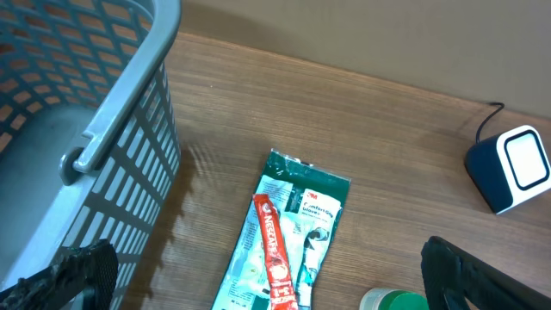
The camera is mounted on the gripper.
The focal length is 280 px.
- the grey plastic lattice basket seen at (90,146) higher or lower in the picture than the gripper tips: higher
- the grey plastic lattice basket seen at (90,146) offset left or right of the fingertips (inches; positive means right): -4
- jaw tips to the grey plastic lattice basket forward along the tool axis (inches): 3
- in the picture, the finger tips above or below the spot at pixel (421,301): above
